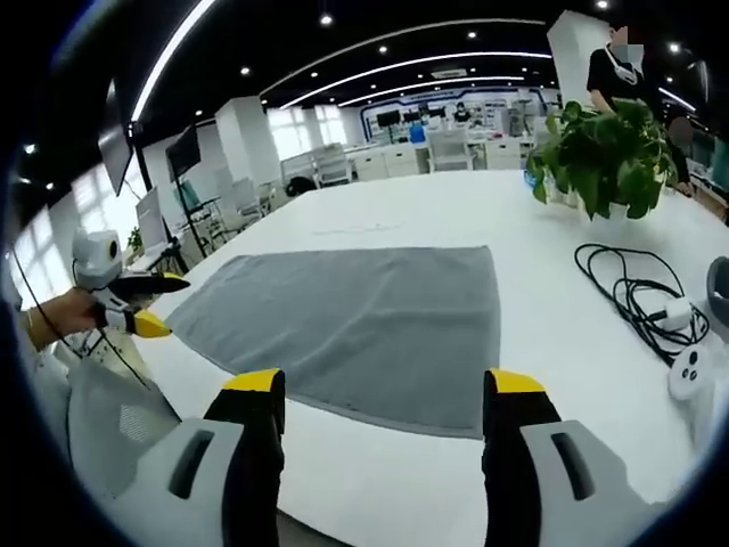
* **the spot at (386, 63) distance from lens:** 3.85 meters
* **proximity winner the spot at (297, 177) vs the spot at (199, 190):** the spot at (297, 177)
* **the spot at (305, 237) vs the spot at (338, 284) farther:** the spot at (305, 237)
